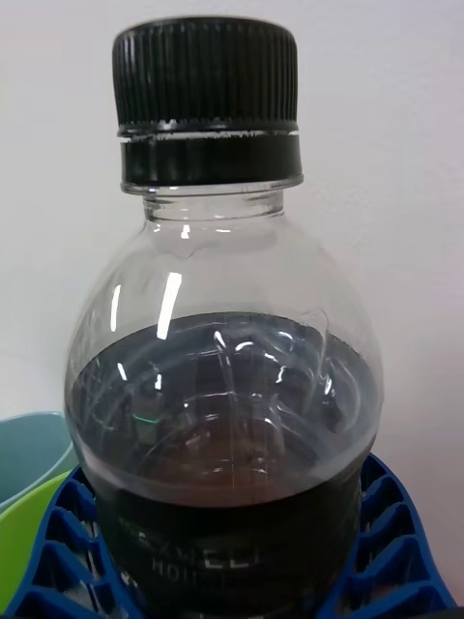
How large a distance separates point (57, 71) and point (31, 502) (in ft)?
1.099

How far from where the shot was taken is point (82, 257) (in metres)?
0.328

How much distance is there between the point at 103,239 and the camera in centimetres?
31.2

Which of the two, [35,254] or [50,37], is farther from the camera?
[35,254]

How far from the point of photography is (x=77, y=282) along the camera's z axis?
0.343 meters

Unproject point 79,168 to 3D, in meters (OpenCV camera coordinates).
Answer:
(-0.116, -0.112, 0.295)

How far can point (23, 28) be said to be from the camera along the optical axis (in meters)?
0.272

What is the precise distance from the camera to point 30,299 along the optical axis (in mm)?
405

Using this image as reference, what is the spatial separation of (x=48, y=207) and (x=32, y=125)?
6.4cm

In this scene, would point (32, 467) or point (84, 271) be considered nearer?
point (84, 271)

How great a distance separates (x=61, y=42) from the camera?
26.5 cm

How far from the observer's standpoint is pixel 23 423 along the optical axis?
438mm

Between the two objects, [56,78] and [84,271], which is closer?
[56,78]

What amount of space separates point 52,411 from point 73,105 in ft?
1.104

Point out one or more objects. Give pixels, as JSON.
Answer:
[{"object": "black cap", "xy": [204, 98]}]

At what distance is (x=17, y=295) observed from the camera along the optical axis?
416mm

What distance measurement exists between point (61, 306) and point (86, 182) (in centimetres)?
13.3

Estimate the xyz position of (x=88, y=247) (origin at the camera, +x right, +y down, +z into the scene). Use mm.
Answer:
(-118, -55, 320)
